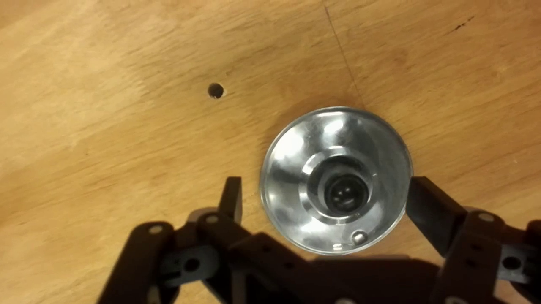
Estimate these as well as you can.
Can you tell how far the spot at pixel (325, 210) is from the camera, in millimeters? 177 mm
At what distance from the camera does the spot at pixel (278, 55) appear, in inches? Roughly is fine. 7 in
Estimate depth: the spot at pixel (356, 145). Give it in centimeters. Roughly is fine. 18 cm
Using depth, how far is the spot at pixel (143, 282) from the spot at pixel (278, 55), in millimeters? 139 mm
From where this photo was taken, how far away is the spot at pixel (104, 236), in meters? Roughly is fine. 0.20 m
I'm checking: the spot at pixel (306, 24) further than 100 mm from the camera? yes
